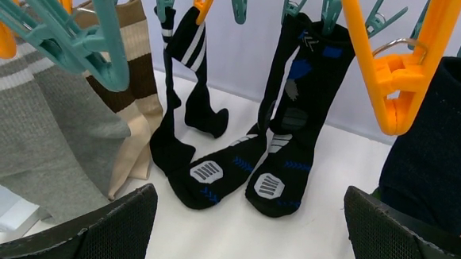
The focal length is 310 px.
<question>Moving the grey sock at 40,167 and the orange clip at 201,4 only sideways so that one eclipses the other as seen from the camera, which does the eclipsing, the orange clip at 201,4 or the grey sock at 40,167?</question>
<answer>the grey sock</answer>
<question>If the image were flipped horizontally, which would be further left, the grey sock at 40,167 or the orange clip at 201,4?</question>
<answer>the orange clip</answer>
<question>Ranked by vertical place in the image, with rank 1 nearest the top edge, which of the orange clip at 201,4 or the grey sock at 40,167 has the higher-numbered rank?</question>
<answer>the grey sock</answer>
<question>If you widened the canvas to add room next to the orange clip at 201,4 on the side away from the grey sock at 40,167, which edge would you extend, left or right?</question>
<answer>right</answer>
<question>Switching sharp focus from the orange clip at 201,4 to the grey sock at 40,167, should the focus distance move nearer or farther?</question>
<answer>nearer</answer>
